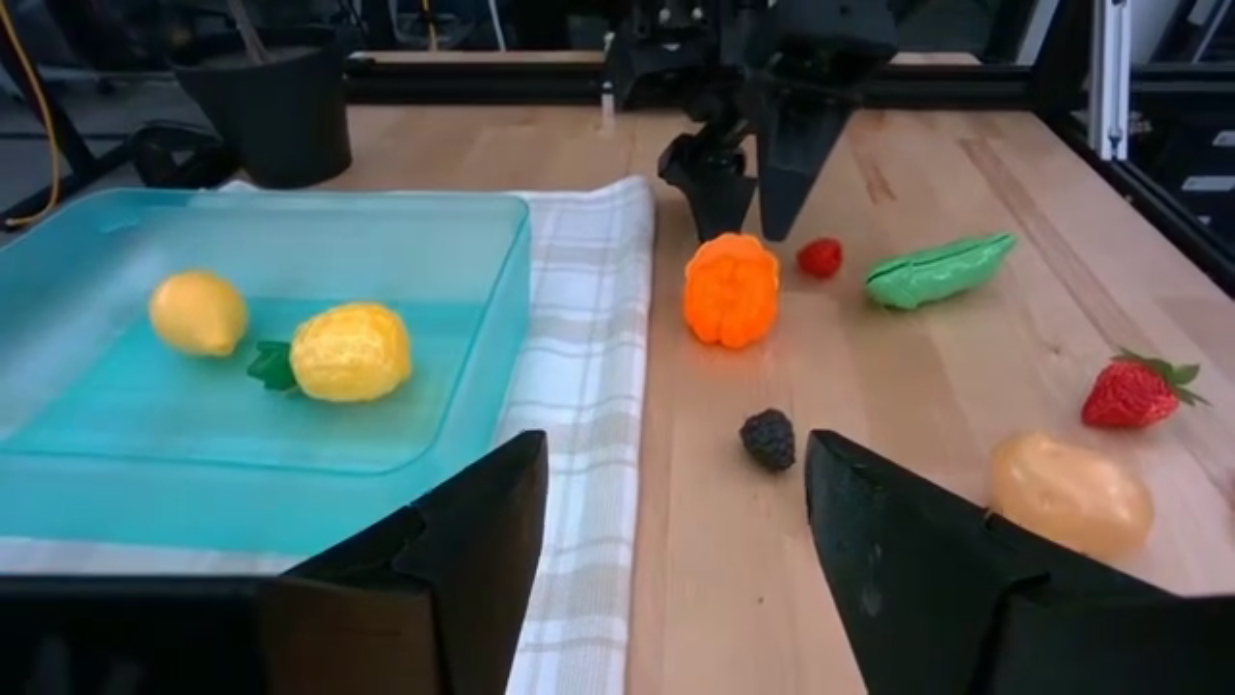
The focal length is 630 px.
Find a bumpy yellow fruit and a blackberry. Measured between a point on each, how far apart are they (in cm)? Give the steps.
Bumpy yellow fruit: pixel (350, 344), depth: about 28.1 cm
Blackberry: pixel (765, 433), depth: about 27.1 cm
Offset in the image plane: about 18.8 cm
Depth offset = 28.1 - 27.1 = 1.0 cm
Total distance = sqrt(offset in the image plane^2 + depth offset^2) = sqrt(18.8^2 + 1.0^2) = 18.8 cm
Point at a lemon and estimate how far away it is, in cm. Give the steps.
Location: (199, 311)
Opposite edges: (180, 350), (216, 277)
Span in the image = sqrt((216 - 180)^2 + (350 - 277)^2) = 81 px
Actual span: about 4.1 cm
Distance = focal length * actual span / span in the image = 630 * 4.1 / 81 = 31.9 cm
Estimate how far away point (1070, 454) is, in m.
0.237
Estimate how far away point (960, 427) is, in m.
0.296
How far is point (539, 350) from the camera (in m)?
0.334
